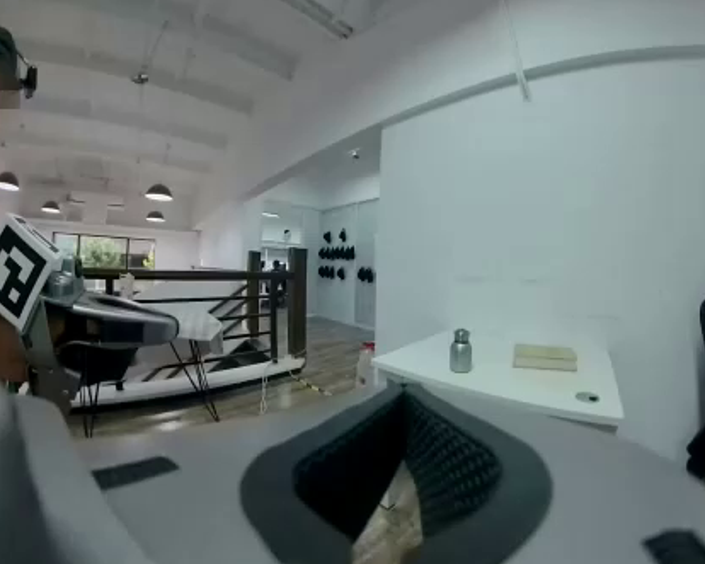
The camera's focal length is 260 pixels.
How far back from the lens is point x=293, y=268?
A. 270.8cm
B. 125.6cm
A.

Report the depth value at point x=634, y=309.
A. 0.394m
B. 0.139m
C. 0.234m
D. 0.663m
D.

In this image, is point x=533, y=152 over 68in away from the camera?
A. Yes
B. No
B.

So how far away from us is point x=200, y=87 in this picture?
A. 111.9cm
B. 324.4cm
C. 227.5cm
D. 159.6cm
B.

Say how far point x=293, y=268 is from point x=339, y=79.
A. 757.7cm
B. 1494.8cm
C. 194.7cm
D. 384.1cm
C.

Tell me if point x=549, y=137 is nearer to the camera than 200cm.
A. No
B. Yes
B.

